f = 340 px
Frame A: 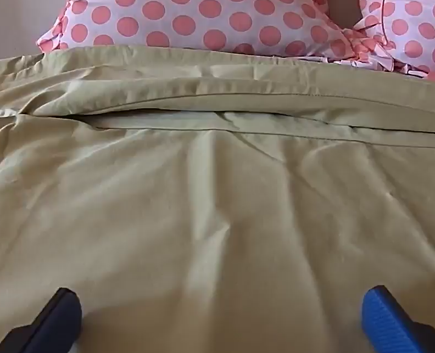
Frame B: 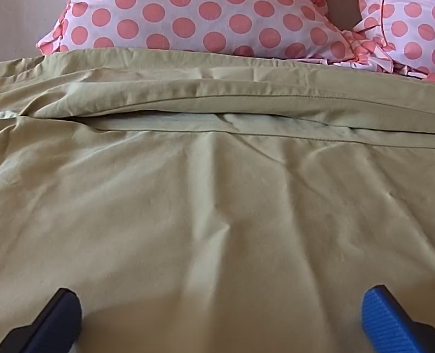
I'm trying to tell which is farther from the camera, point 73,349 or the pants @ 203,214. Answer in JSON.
{"result": "pants @ 203,214"}

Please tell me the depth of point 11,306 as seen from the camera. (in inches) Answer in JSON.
{"result_in": 4.2}

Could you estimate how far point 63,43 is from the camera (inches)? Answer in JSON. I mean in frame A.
{"result_in": 15.9}

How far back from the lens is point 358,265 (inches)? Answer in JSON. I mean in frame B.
{"result_in": 4.9}

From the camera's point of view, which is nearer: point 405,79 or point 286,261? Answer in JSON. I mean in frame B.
{"result": "point 286,261"}

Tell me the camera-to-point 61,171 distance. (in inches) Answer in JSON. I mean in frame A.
{"result_in": 7.4}

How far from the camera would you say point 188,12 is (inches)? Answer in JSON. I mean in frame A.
{"result_in": 15.3}

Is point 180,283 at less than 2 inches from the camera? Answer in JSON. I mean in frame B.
{"result": false}

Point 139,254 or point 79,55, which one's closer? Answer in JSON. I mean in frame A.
{"result": "point 139,254"}

